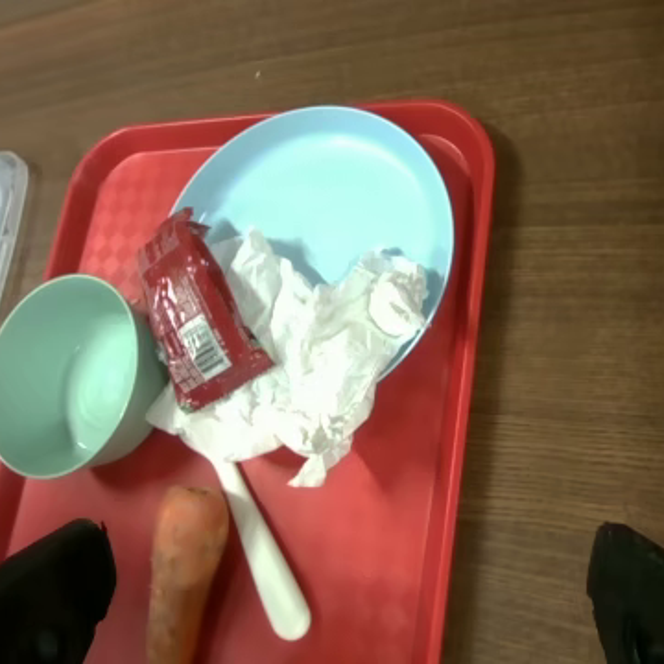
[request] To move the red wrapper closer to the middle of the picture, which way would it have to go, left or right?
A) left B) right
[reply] B
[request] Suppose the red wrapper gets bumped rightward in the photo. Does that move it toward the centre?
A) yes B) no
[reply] A
